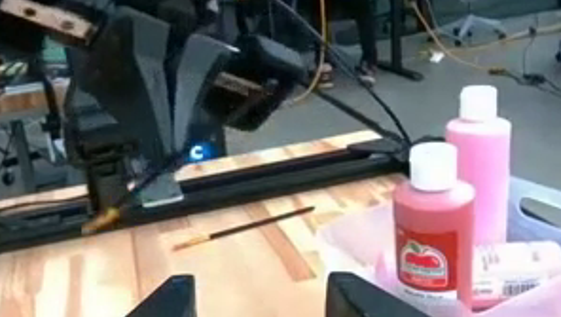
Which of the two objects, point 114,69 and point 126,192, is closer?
point 114,69

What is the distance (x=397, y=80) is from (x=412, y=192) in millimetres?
4359

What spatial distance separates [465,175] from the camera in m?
0.517

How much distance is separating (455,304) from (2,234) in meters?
0.530

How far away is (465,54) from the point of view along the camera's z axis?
5.074m

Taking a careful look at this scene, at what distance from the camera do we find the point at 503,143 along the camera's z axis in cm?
50.9

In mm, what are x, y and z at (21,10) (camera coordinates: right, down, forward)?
(-128, -73, 298)

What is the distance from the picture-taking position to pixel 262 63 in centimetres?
37.4

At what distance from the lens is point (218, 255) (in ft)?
2.103

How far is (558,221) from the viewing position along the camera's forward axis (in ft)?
1.702

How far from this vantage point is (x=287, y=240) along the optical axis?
0.661 metres

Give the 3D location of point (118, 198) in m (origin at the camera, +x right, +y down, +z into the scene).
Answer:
(-0.193, 0.047, 0.717)

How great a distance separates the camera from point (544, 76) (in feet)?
14.607

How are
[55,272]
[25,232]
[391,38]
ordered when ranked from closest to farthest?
[55,272] → [25,232] → [391,38]

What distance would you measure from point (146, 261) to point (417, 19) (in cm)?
464.6

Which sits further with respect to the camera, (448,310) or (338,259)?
(338,259)

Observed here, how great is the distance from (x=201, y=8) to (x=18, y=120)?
1738 millimetres
